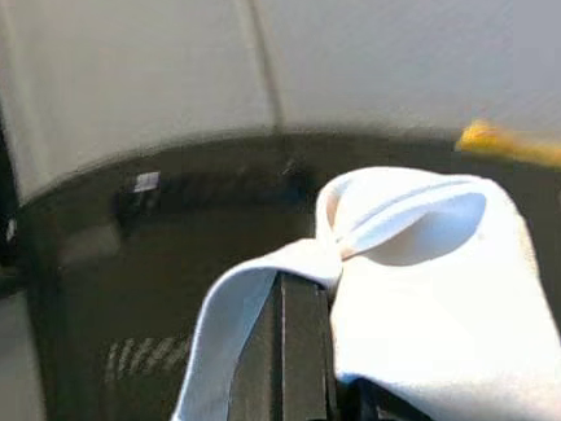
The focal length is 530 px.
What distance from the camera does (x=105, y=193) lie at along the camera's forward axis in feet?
1.270

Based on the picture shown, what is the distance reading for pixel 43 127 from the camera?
0.655 meters

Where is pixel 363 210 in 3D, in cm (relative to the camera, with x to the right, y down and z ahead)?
(1.5, 0.0, 9.9)

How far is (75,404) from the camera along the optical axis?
0.440m

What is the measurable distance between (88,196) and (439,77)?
0.302 m

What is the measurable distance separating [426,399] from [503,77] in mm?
402

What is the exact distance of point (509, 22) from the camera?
40.4 centimetres

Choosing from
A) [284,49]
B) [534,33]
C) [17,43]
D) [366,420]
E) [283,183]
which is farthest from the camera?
[17,43]

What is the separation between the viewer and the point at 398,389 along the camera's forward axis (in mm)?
69

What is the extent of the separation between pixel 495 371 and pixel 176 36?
54.4 centimetres

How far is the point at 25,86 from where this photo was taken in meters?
0.653

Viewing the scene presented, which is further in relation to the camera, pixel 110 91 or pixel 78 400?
pixel 110 91

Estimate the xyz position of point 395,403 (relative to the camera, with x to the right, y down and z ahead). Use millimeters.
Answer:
(15, 25, 69)

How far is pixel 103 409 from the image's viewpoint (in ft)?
1.410

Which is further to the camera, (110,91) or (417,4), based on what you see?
(110,91)

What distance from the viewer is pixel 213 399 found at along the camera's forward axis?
98 millimetres

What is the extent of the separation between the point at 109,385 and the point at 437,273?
15.53 inches

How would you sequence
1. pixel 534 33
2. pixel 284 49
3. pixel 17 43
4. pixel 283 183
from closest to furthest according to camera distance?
pixel 283 183
pixel 534 33
pixel 284 49
pixel 17 43

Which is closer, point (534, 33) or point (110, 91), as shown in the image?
point (534, 33)

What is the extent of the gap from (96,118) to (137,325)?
1.067 ft

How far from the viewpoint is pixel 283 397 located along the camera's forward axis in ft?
0.227

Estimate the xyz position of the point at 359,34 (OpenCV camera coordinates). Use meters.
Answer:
(0.071, -0.159, 0.467)
